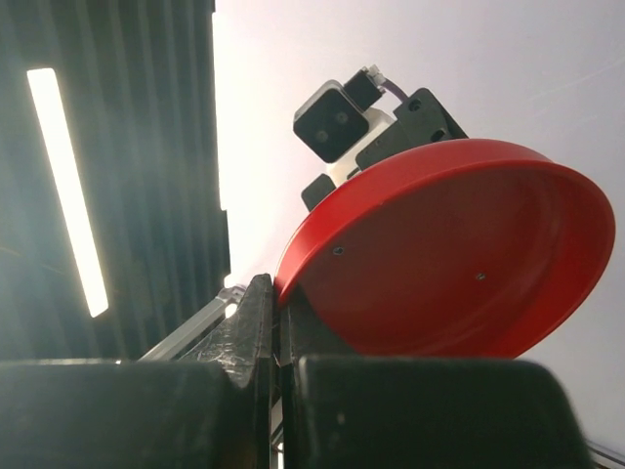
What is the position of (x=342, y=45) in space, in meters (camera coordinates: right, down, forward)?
(0.046, -0.296, 0.668)

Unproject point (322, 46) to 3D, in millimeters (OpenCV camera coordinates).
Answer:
(16, -303, 685)

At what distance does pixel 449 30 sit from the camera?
58.5cm

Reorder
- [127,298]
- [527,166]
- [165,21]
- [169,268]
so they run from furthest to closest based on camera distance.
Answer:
[169,268]
[127,298]
[165,21]
[527,166]

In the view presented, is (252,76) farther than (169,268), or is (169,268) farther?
(169,268)

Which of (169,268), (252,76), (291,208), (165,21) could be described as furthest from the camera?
(169,268)

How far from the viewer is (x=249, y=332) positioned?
9.4 cm

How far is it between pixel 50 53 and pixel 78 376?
2296 millimetres

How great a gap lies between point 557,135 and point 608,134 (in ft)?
0.18

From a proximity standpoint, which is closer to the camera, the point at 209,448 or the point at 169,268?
the point at 209,448

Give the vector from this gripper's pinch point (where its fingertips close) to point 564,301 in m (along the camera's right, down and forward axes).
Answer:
(0.101, 0.004, 0.005)

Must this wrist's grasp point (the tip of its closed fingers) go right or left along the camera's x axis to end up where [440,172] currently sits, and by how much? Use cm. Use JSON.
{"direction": "right", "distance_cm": 4.3}

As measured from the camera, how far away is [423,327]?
178 millimetres

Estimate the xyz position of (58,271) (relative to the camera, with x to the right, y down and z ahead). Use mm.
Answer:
(-1315, 190, 2092)

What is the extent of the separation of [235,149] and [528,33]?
1.795 feet

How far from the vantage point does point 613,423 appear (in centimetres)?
73.9

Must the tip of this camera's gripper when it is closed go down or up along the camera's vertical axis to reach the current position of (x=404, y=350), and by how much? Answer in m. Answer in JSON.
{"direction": "down", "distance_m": 0.028}

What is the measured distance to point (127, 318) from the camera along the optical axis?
8.399 feet

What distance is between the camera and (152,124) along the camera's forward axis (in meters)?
2.40

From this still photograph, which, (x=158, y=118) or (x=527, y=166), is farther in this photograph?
(x=158, y=118)

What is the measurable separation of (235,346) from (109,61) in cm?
240.9

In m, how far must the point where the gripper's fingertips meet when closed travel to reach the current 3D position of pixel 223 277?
3.18

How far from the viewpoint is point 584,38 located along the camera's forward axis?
521 millimetres

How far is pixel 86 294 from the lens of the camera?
215.2cm

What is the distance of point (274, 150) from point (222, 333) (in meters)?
0.76

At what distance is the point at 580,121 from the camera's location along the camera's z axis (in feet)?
1.85

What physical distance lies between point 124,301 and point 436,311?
2650mm
